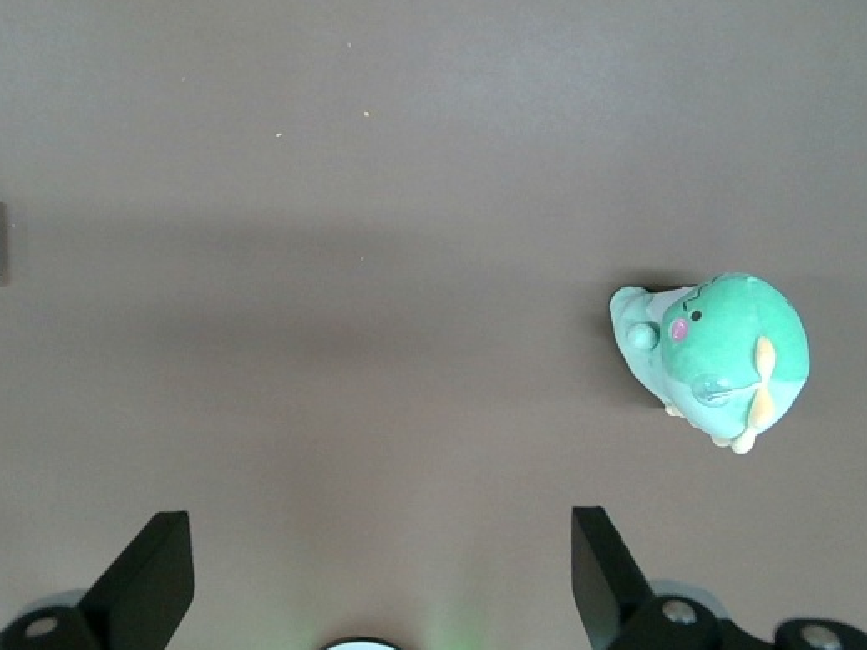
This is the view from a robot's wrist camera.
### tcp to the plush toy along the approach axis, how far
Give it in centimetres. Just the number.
28.7

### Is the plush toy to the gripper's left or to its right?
right

